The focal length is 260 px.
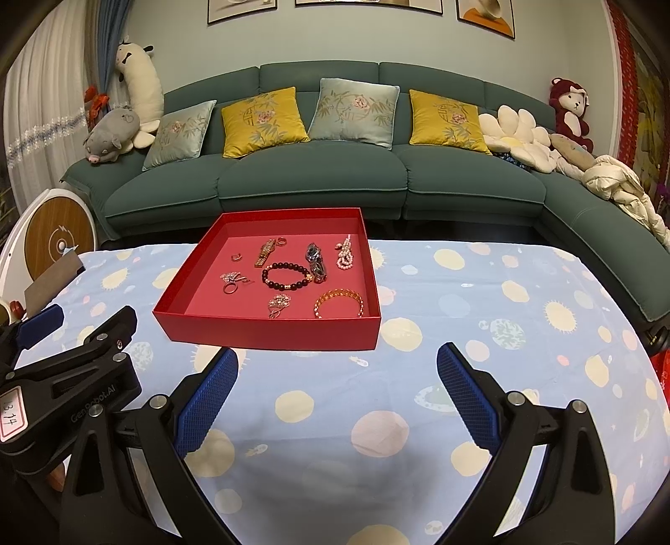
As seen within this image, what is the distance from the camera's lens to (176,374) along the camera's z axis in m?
0.221

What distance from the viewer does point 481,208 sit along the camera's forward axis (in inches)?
34.29

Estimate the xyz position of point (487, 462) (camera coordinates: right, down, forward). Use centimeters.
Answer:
(12.8, 16.0, 14.3)

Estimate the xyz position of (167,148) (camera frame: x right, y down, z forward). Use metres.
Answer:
(-0.901, -0.660, 1.049)

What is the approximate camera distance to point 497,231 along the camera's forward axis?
103.2cm

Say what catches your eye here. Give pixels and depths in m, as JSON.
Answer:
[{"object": "table", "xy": [481, 335], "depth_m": 0.255}, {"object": "tray", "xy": [268, 330], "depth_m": 0.231}, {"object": "sofa", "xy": [314, 180], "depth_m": 0.848}]

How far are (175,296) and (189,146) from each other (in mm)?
1172

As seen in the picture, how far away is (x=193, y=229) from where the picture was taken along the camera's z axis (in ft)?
3.507

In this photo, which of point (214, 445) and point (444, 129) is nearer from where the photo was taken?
point (214, 445)

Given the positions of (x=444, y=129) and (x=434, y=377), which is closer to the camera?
(x=434, y=377)

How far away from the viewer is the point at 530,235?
3.321ft

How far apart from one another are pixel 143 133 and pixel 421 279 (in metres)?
1.677

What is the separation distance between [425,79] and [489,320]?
59.08 inches

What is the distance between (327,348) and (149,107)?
6.314 ft

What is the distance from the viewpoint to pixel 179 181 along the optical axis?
0.871m

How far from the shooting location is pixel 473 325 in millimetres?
269

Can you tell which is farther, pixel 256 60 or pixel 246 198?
pixel 256 60

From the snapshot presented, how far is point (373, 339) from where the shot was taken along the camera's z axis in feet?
0.783
